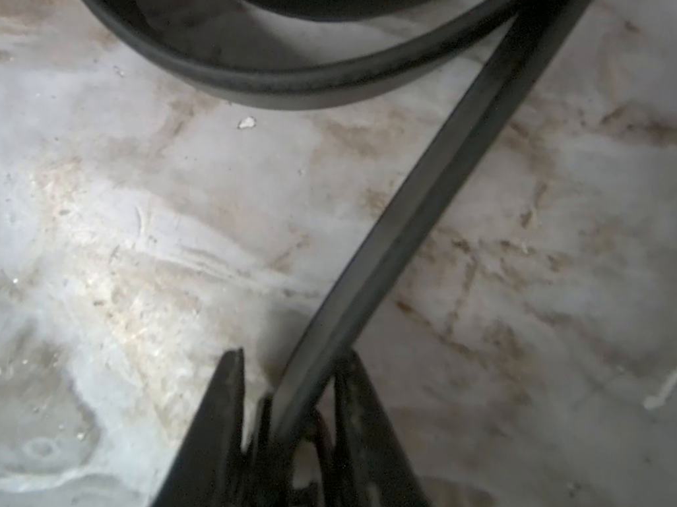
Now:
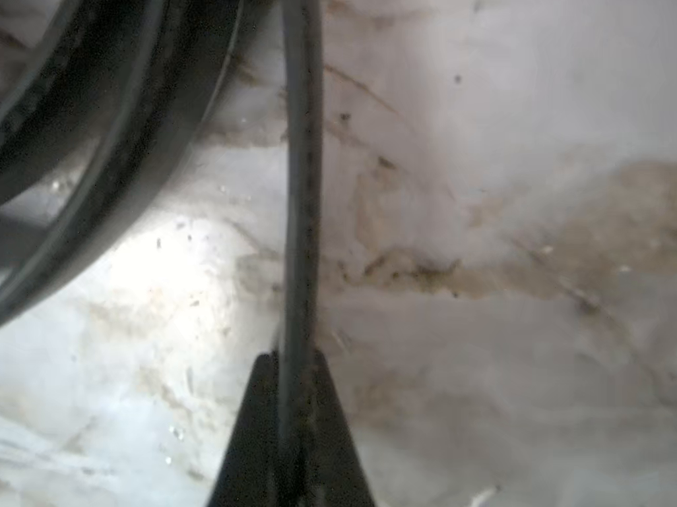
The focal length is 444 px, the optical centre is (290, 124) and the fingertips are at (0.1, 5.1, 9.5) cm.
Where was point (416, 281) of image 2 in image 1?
[649, 135]
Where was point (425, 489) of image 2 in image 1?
[639, 342]
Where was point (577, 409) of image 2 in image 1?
out of view
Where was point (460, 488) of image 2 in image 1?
[673, 344]
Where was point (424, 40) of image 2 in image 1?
out of view
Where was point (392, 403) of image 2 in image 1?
[614, 250]
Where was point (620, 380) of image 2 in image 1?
out of view
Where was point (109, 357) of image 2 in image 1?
[338, 175]
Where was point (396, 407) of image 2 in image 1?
[617, 254]
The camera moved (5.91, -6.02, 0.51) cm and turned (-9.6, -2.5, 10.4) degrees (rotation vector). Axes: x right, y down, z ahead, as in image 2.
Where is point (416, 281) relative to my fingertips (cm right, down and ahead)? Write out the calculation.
Match in image 1: (649, 135)
Lens distortion: small
Corrected for the turn = (649, 135) rotated by (9.6, 2.5, -10.4) degrees = (680, -12)
Disparity in y = -12 - 281 = -293 px
Pixels from centre = -12 - 124 = -136 px
Depth = (focal length × move down - pixels from centre × move ahead) / disparity = (444 × (-6.02) - (-136) × 0.51) / (-293) = (-2672.88 - (-69.36)) / (-293) = -2603.52 / (-293) = 8.9 cm
Right of the camera ≈ 2.5 cm
Down from the camera ≈ 2.9 cm
Offset = (right, down, depth) - fingertips = (2.5, 2.9, 8.9) - (0.1, 5.1, 9.5) = (2.4, -2.2, -0.6) cm
Is that point where the fingertips would close? no
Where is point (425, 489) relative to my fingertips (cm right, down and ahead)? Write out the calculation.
Match in image 1: (639, 342)
Lens distortion: small
Corrected for the turn = (639, 342) rotated by (9.6, 2.5, -10.4) degrees = (678, 197)
Disparity in y = 197 - 489 = -292 px
Pixels from centre = 197 - 124 = 73 px
Depth = (focal length × move down - pixels from centre × move ahead) / disparity = (444 × (-6.02) - 73 × 0.51) / (-292) = (-2672.88 - 37.23) / (-292) = -2710.11 / (-292) = 9.3 cm
Right of the camera ≈ 2.9 cm
Down from the camera ≈ 7.1 cm
Offset = (right, down, depth) - fingertips = (2.9, 7.1, 9.3) - (0.1, 5.1, 9.5) = (2.8, 2.0, -0.2) cm
Is that point where the fingertips would close? maybe
